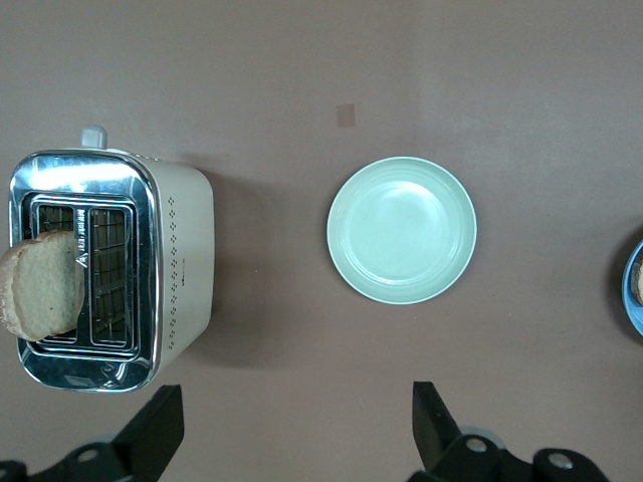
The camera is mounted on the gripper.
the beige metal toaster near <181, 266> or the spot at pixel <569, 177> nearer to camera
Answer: The beige metal toaster near <181, 266> is closest.
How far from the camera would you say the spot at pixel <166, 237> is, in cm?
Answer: About 39 cm.
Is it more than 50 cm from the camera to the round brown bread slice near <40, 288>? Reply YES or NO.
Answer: NO
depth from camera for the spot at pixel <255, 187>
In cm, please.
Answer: 54 cm from the camera.
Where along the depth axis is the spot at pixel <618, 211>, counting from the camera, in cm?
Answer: Its depth is about 53 cm.
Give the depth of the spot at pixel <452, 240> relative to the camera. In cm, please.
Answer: Approximately 53 cm.
